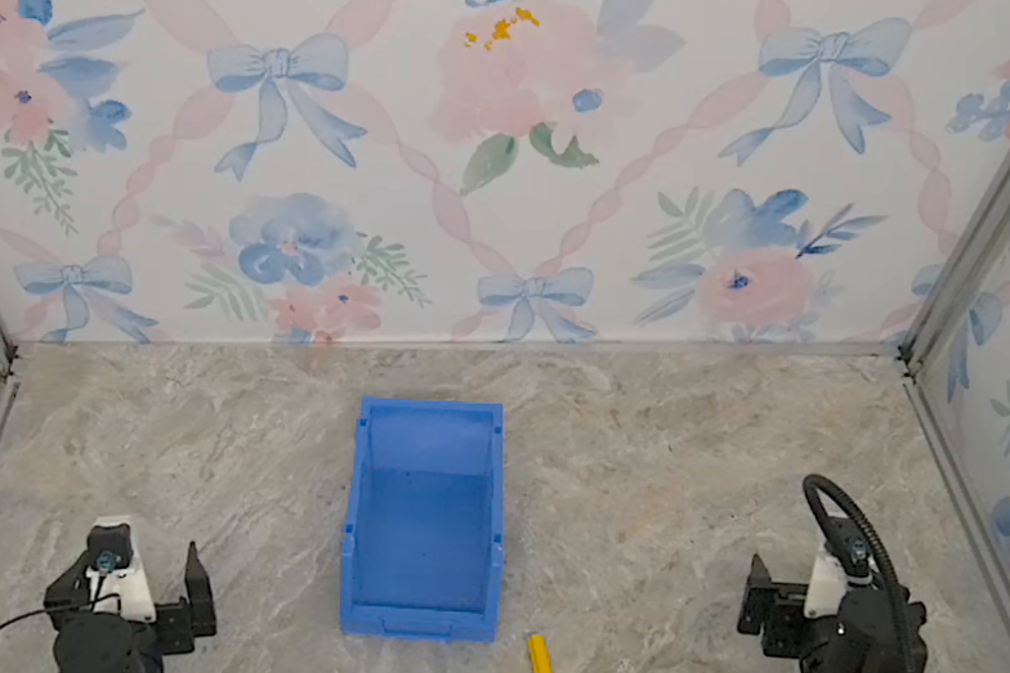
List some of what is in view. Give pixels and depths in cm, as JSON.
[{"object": "blue plastic bin", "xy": [427, 519], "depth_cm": 107.2}]
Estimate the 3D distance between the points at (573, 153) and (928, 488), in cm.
55.1
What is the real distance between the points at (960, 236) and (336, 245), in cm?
72.9
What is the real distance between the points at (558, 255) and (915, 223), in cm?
40.7
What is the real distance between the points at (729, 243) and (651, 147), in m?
0.18
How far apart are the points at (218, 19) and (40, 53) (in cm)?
18.4
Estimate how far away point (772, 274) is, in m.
1.17
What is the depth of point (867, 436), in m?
1.13
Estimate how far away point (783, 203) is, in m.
1.10
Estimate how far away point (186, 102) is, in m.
1.00
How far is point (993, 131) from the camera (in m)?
1.02
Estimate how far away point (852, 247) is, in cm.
114.1
